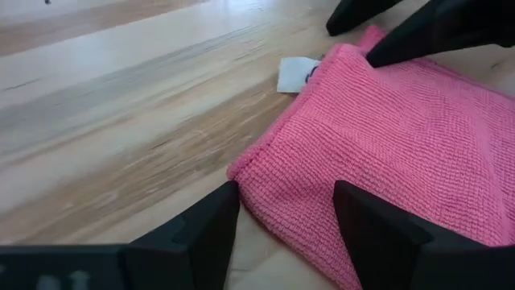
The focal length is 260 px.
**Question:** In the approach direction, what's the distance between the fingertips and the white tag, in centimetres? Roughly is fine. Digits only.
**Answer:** 6

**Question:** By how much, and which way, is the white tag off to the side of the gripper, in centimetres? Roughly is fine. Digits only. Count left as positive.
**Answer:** -1

